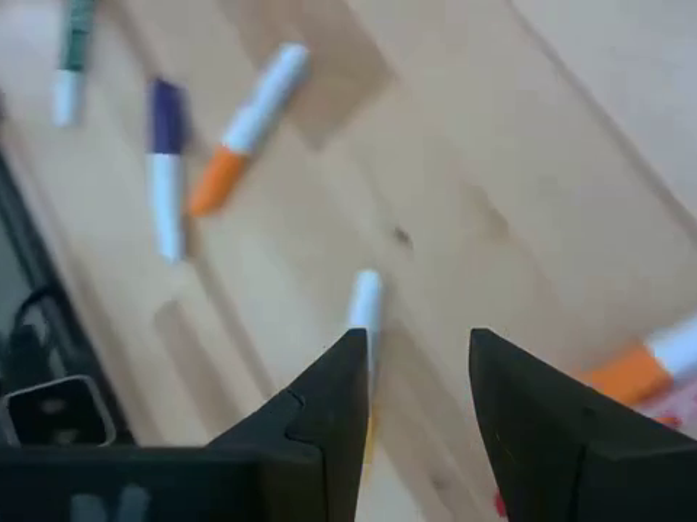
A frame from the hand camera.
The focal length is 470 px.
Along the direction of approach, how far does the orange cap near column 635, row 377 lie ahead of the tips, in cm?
Roughly 1.7 centimetres

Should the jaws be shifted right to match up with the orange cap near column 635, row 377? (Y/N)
Y

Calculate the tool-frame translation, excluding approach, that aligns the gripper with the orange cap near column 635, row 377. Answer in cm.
Right 6.4 centimetres, down 2.1 centimetres

